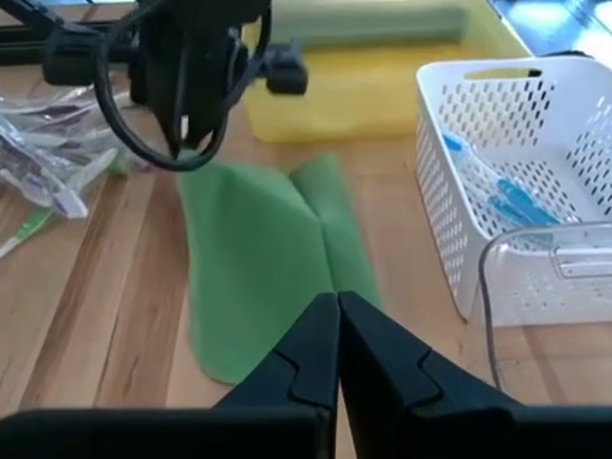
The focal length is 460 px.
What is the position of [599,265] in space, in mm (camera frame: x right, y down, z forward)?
(145, 18, 227)

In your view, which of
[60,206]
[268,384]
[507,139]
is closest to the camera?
[268,384]

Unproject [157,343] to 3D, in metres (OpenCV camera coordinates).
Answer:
(-0.094, 0.073, 0.290)

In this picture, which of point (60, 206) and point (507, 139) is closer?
point (60, 206)

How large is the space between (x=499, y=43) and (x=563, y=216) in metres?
0.196

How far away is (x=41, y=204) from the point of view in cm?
37.6

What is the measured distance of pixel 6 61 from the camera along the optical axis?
21.49 inches

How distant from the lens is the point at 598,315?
27.9cm

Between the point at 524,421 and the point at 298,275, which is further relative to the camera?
the point at 298,275

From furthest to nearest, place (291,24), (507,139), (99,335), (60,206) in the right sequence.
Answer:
(291,24) > (507,139) > (60,206) > (99,335)

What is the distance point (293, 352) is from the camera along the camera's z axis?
0.073m

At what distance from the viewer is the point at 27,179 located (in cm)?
35.9

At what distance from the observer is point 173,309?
308 mm

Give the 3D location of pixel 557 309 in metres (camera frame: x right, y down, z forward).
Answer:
(0.147, 0.047, 0.269)

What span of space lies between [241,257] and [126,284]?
8.3 cm

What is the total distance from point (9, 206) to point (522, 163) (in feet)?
1.438

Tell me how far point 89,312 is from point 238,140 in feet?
0.674

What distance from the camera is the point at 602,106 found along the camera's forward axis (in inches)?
13.70

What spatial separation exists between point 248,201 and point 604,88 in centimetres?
28.2

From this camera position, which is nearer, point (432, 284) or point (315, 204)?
point (432, 284)

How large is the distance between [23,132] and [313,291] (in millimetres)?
298

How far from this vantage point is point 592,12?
2.560 meters

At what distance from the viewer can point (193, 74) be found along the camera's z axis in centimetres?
26.3
